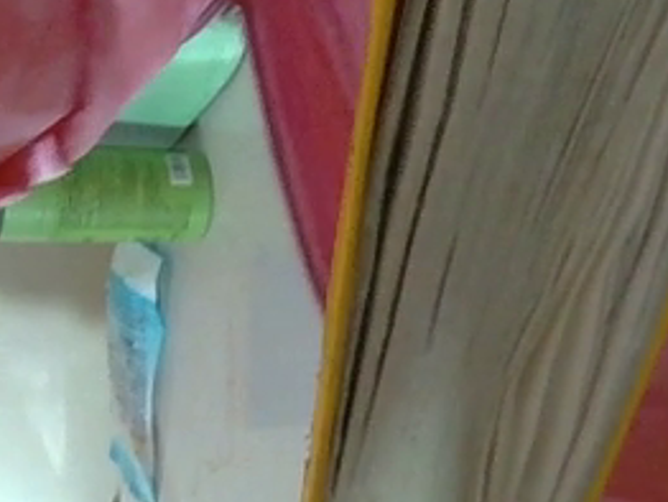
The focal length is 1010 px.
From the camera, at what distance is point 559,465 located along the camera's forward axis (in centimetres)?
6.1

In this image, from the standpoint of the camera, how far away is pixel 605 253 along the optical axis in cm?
6.0

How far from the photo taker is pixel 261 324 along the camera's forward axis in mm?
484

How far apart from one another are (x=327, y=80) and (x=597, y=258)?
0.831 ft

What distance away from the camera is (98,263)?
747 millimetres

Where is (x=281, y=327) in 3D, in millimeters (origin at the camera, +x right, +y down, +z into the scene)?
(-24, 36, 462)

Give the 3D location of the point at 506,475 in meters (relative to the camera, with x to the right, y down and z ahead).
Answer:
(0.011, 0.014, 0.060)

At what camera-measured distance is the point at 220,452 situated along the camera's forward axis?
1.748ft

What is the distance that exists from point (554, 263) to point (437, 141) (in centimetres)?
1.1

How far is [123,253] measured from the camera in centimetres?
63.6

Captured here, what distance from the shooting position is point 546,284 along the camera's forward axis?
0.197 feet

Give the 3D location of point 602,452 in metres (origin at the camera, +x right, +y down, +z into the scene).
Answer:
(0.017, 0.012, 0.061)

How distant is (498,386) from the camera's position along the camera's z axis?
0.060 meters

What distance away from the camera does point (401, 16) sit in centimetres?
5.4
